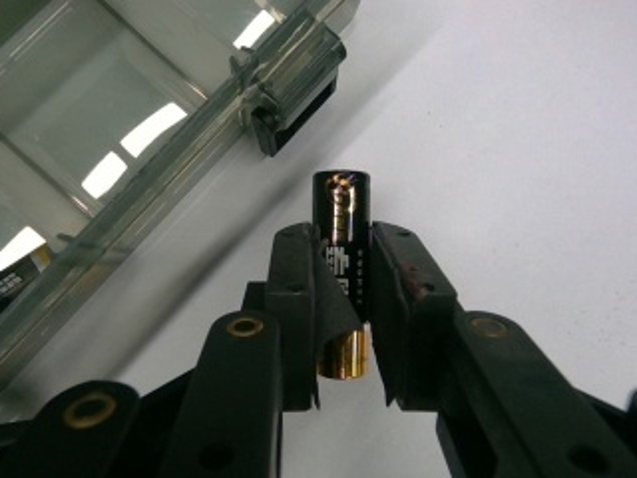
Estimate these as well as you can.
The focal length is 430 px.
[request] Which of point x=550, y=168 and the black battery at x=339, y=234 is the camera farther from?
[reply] point x=550, y=168
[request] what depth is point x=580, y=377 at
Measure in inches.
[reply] 5 inches
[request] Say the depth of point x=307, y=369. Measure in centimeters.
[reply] 7 centimeters
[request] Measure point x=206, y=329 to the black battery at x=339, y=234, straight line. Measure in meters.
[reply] 0.05 meters
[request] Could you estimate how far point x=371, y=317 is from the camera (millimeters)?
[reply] 92 millimeters
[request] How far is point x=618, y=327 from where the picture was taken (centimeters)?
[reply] 14 centimeters
